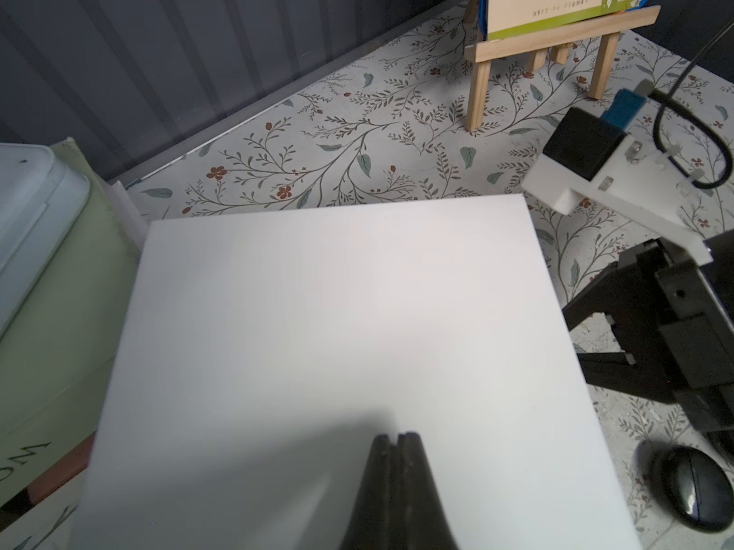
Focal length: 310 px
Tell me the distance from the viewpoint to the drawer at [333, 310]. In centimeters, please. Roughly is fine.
12cm
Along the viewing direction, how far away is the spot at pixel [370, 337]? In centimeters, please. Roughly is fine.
11cm
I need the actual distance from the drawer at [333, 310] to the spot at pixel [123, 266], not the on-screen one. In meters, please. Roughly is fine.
0.14m
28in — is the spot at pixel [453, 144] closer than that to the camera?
Yes
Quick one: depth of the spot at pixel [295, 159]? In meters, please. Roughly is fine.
0.34m
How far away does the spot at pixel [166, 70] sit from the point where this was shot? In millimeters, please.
331mm
